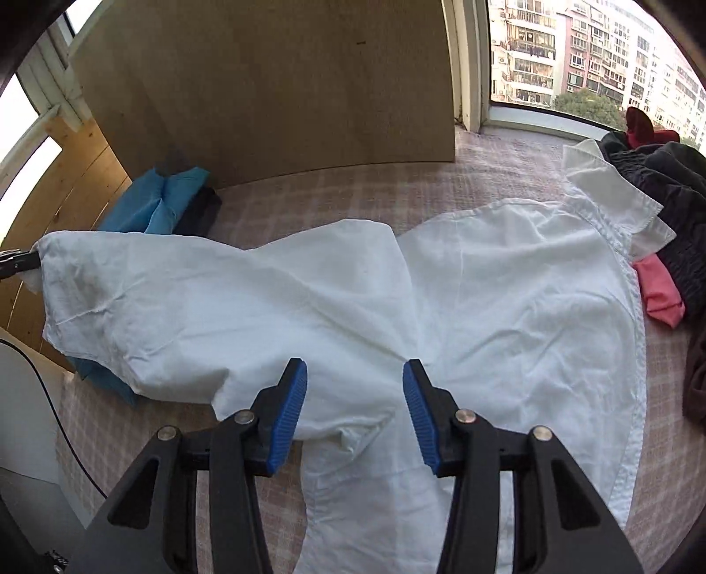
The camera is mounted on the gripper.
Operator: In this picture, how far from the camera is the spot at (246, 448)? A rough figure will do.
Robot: 6 cm
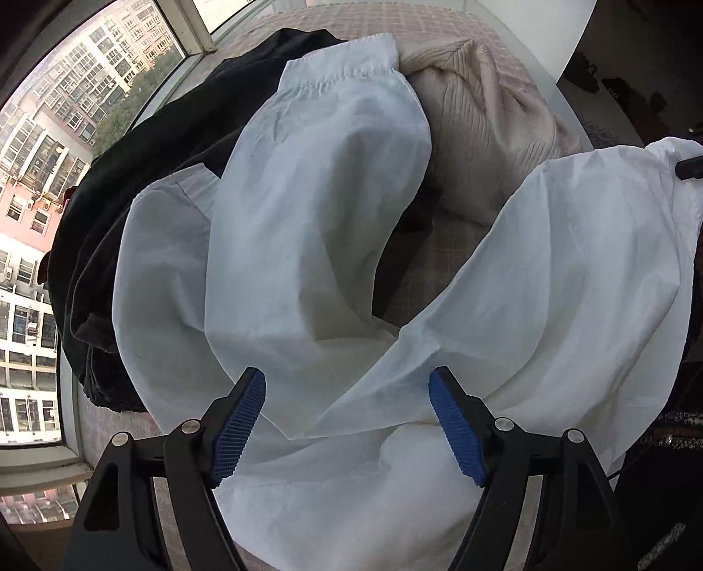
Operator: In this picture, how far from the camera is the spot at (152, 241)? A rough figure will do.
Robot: 13 cm
